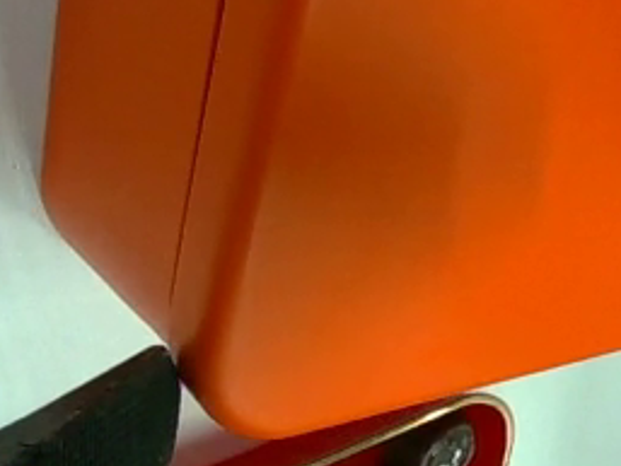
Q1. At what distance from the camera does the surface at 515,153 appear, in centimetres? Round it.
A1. 16 centimetres

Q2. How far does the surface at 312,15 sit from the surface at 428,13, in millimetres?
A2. 19 millimetres

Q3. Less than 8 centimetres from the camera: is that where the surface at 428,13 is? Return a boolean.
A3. false

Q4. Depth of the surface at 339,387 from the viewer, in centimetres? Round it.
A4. 16 centimetres

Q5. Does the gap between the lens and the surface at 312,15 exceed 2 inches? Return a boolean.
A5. true

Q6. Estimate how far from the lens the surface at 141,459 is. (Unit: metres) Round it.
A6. 0.14 metres

